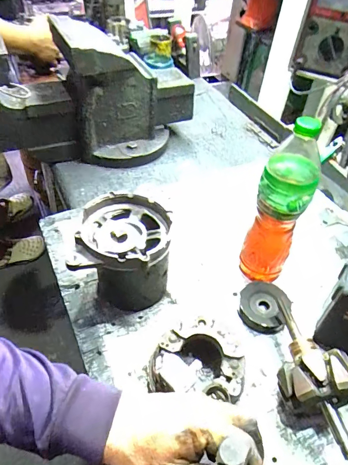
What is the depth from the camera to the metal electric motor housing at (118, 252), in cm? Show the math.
Opposite edges: (122, 193), (122, 310)
True span across the line of sight: about 17.8 cm
Span in pixels = 310 - 193 = 117 px
Focal length: about 350 px
Depth = focal length * true span / span in pixels = 350 * 17.8 / 117 = 53.2 cm
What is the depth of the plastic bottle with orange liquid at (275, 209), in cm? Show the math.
Opposite edges: (315, 118), (248, 278)
True span across the line of sight: about 26.1 cm
Span in pixels = sqrt((315 - 248)^2 + (278 - 118)^2) = 173 px
Depth = focal length * true span / span in pixels = 350 * 26.1 / 173 = 52.8 cm
